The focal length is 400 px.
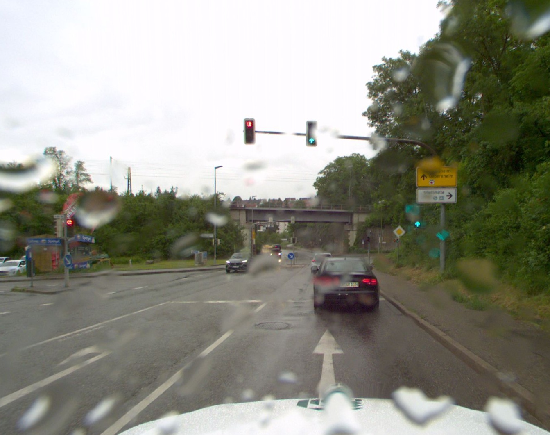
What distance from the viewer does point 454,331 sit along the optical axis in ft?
21.4

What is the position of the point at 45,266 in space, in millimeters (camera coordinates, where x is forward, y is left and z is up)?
(31106, 16366, -3640)

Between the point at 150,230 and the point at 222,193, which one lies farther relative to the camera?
the point at 222,193

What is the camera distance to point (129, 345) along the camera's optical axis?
6751 mm

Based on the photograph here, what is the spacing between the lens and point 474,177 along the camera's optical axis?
698 inches

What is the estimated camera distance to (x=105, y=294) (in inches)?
657

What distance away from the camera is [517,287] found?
9.93 metres

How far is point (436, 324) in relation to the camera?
717 cm

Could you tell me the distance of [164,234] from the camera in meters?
57.9

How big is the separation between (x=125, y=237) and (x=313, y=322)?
5087cm

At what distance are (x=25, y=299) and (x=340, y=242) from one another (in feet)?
218

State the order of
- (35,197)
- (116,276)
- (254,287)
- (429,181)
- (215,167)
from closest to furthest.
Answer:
(429,181) → (254,287) → (116,276) → (215,167) → (35,197)

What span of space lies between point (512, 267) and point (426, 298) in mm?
2535

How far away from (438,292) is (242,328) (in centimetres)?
793

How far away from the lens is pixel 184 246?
57.4 meters

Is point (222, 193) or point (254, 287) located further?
point (222, 193)

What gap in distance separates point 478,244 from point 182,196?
59.5m

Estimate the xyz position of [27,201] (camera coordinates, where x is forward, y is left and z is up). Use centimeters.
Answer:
(5706, 3187, 182)

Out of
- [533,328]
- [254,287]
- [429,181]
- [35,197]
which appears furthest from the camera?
[35,197]

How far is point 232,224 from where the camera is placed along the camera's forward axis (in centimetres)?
6377

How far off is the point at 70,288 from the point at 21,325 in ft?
30.5

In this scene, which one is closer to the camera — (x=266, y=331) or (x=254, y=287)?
(x=266, y=331)

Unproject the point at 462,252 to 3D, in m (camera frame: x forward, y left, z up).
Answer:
(15.39, -7.73, -1.41)
